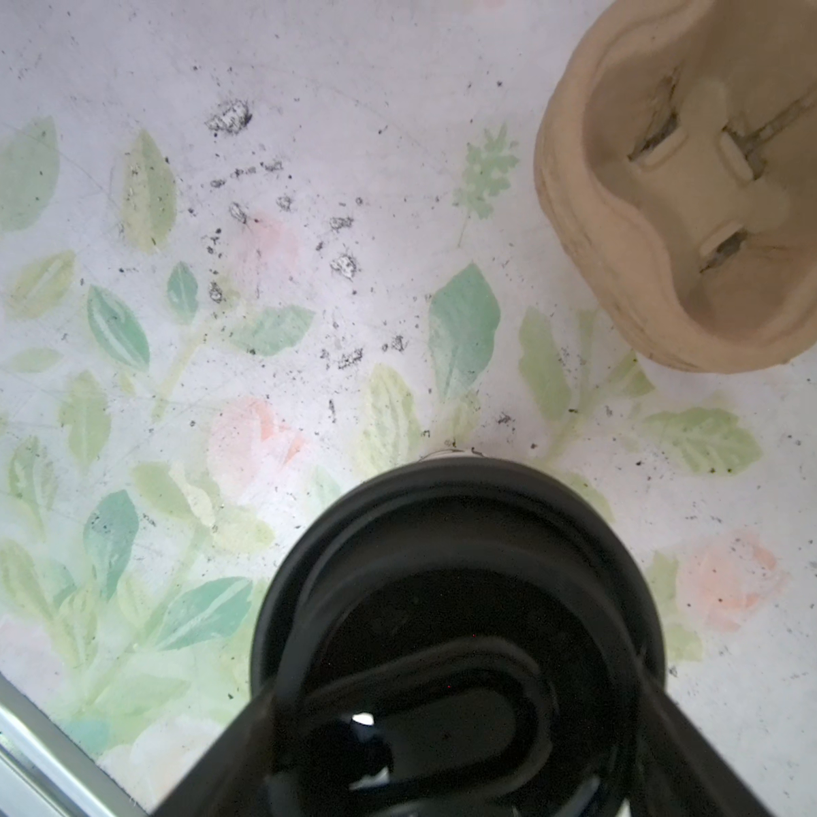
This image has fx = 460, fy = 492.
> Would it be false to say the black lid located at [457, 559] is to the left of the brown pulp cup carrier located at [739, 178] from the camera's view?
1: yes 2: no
2
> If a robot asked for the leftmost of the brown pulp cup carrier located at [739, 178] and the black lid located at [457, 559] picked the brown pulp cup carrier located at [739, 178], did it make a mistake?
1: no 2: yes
2
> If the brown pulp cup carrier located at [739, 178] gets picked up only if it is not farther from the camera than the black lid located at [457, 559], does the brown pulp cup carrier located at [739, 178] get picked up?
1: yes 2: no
2
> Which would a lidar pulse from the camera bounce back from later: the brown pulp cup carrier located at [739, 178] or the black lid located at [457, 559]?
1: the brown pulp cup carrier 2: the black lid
1
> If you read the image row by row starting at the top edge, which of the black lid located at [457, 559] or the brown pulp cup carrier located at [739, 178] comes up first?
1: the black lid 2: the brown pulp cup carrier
2
